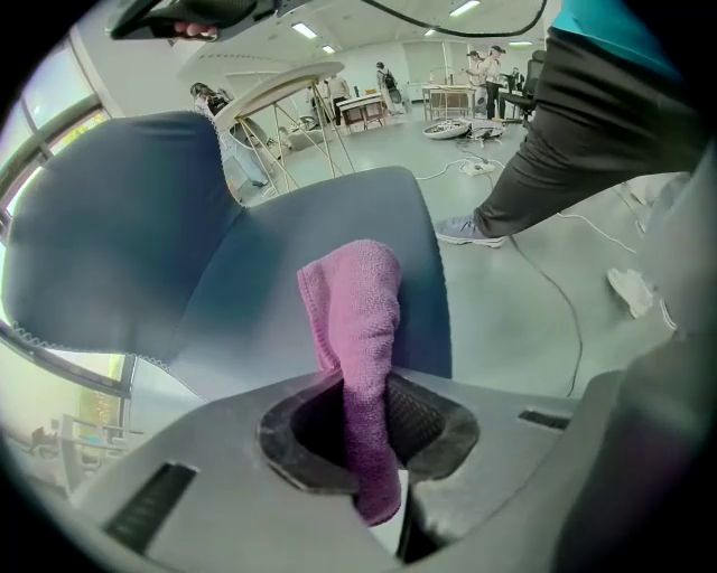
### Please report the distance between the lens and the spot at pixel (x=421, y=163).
roughly 1013 millimetres

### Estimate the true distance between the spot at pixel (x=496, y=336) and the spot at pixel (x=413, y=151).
roughly 1446 millimetres

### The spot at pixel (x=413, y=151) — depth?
roughly 1151 millimetres

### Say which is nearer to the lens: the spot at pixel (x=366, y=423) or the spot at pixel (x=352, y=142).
the spot at pixel (x=366, y=423)

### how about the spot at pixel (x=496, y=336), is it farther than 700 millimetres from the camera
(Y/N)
N

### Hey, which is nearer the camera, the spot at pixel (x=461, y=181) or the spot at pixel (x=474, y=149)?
the spot at pixel (x=461, y=181)

